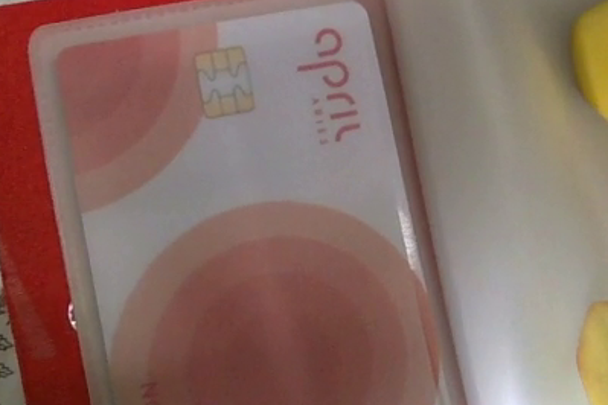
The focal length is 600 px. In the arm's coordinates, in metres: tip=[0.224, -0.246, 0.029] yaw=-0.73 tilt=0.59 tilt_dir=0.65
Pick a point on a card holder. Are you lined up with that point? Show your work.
Card holder: pixel (8, 258)
Going straight down, the gripper lands at: (276, 325)
Offset right in the image: about -0.047 m
Offset up in the image: about 0.012 m
Image right, in the arm's axes = (cos(yaw), sin(yaw)) = (cos(-0.73), sin(-0.73)) = (0.745, -0.667)
Image up, in the arm's axes = (-sin(yaw), cos(yaw)) = (0.667, 0.745)
Move = offset right * image right + offset up * image up = -0.047 * (0.745, -0.667) + 0.012 * (0.667, 0.745) = (-0.027, 0.040) m
New position = tip + move = (0.224, -0.246) + (-0.027, 0.040) = (0.197, -0.206) m
Length of the move = sqrt((-0.027)^2 + 0.040^2) = 0.048 m
Lined up (within 0.02 m)? 0.048 >= 0.02, so no
